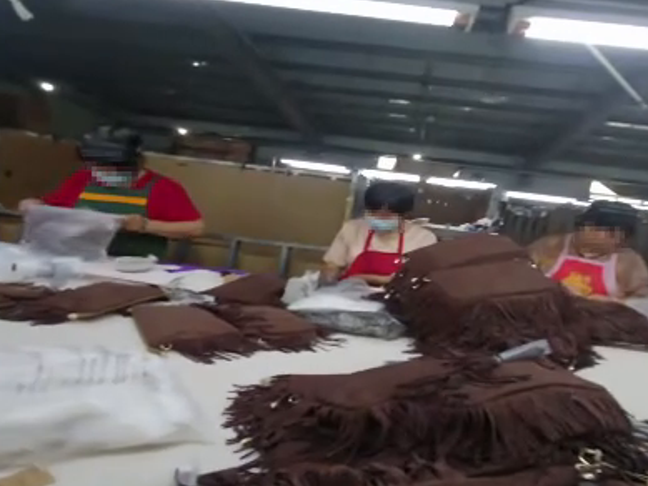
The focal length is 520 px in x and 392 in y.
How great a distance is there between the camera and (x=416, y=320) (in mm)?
1194

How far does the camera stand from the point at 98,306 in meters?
1.220

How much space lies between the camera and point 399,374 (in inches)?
30.20

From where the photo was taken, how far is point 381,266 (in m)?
2.085

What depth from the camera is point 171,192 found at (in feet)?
7.167

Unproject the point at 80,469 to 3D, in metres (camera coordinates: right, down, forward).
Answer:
(-0.253, 0.320, 0.588)

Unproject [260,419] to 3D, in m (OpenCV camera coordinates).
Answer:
(-0.082, 0.321, 0.729)

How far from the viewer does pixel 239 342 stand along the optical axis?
105.2 centimetres

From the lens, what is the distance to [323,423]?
2.186 ft

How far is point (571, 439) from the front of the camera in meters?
0.610

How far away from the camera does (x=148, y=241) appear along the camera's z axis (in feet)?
7.306

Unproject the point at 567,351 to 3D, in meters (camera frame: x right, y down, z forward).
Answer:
(0.545, 0.319, 1.108)
